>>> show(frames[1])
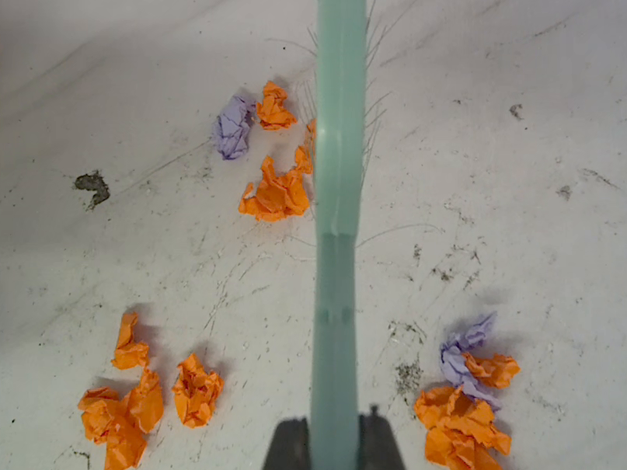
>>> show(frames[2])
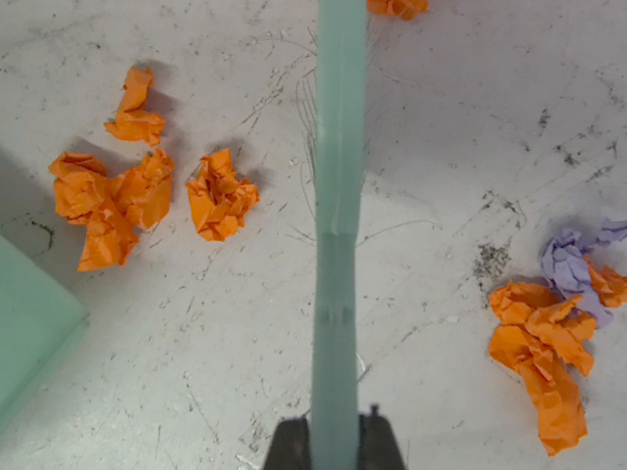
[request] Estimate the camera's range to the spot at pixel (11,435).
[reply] 0.257 meters
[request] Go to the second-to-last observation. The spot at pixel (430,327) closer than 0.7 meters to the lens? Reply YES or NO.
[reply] YES
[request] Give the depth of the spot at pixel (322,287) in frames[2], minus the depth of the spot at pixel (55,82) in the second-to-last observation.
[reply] -0.315 meters
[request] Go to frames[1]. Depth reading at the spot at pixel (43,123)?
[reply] 0.412 meters
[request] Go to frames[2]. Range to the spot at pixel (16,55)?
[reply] 0.246 meters
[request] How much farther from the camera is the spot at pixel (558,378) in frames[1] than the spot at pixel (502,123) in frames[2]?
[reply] 0.059 meters
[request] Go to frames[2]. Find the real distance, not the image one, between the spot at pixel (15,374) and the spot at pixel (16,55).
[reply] 0.135 meters
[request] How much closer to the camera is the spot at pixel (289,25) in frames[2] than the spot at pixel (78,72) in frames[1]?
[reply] 0.171 meters
